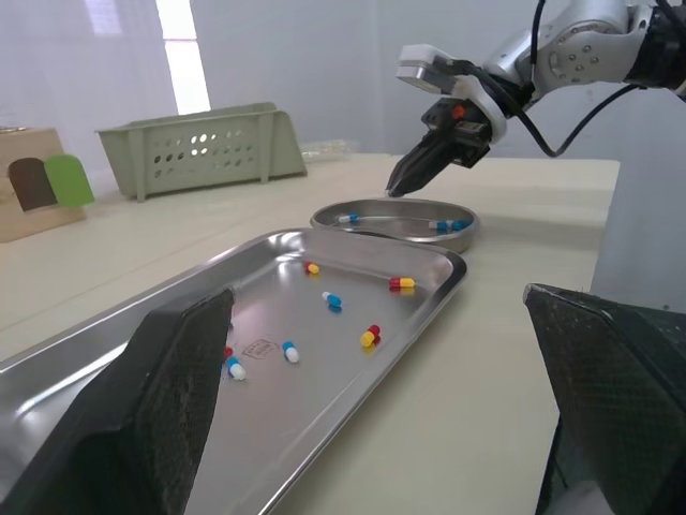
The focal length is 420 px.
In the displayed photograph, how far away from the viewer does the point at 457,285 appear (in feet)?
0.98

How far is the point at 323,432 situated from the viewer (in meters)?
0.19

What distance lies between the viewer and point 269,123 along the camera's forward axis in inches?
27.19

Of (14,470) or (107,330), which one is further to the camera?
(107,330)

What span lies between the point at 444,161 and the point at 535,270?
13.6 centimetres

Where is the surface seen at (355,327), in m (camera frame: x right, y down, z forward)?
(0.005, 0.051, 0.300)

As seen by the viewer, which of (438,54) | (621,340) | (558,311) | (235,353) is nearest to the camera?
(621,340)

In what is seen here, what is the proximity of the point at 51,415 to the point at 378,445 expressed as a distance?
0.623ft

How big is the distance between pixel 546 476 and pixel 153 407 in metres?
0.19

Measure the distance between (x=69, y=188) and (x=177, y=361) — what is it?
67.3 centimetres

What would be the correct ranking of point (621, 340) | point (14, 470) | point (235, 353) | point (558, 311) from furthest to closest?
1. point (235, 353)
2. point (14, 470)
3. point (558, 311)
4. point (621, 340)

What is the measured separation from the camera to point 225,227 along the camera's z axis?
536 mm

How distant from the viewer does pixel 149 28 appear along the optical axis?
3.288 feet

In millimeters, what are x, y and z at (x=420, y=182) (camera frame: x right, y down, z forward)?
(73, -73, 427)

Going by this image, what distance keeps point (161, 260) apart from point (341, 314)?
0.795 feet

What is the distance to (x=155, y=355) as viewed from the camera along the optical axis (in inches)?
2.56

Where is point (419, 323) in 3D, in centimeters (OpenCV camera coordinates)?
(4.4, 4.1, 25.9)

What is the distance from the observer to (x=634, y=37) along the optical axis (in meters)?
0.32

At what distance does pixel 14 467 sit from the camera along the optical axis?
0.20 m

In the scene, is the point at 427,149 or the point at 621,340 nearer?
the point at 621,340

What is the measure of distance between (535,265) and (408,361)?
0.550 ft

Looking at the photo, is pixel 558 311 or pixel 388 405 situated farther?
pixel 388 405

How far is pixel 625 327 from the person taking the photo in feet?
0.23
